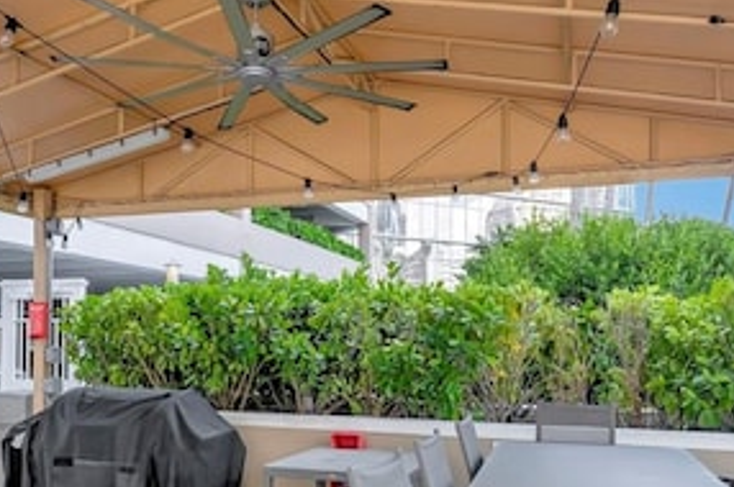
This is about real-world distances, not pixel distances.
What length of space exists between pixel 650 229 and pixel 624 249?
59.4 inches

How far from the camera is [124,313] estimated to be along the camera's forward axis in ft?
19.9

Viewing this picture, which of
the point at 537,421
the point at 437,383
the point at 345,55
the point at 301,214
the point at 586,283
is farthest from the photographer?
the point at 301,214

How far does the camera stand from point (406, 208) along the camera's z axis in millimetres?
25545

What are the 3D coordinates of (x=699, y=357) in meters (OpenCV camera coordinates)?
(2.29, 0.80, 5.08)

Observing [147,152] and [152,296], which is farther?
[147,152]

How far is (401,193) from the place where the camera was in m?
6.50

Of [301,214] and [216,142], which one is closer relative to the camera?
[216,142]

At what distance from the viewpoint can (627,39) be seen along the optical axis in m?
4.85

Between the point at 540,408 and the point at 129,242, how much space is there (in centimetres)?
929

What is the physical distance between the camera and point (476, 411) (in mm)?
5503

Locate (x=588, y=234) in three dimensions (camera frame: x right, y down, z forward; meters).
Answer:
(4.20, -0.09, 14.29)

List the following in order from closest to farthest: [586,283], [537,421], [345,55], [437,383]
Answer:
[537,421]
[437,383]
[345,55]
[586,283]

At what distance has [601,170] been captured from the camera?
5903mm

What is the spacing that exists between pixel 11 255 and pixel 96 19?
7361 millimetres

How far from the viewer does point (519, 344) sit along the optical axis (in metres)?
5.42

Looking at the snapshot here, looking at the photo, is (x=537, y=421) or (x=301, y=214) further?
(x=301, y=214)

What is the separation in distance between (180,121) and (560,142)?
10.5 feet

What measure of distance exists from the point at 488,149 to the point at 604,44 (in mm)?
1472

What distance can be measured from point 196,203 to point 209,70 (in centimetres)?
266

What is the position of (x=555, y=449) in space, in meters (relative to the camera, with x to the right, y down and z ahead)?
(0.97, 1.06, 3.70)

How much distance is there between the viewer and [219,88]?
635 cm

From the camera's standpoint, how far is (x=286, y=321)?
564cm
